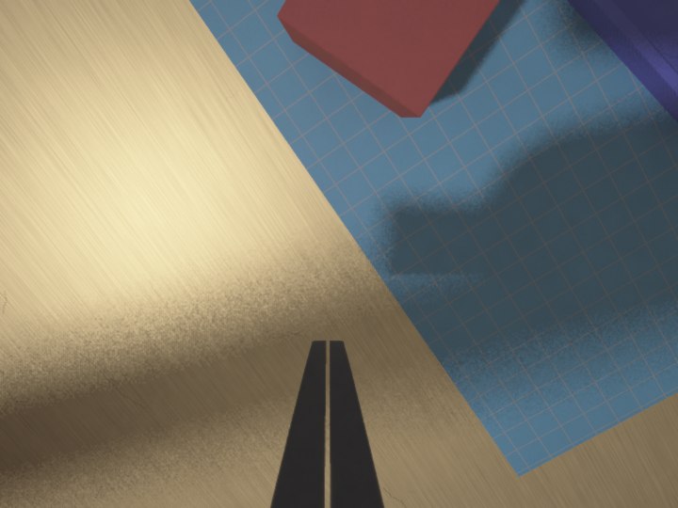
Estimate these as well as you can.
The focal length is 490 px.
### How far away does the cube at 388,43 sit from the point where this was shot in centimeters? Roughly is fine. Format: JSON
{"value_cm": 13}

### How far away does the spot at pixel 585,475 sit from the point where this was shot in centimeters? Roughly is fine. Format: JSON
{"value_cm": 22}

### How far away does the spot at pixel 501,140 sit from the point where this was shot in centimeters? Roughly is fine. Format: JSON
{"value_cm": 18}

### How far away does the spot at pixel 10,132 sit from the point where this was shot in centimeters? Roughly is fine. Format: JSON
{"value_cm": 18}

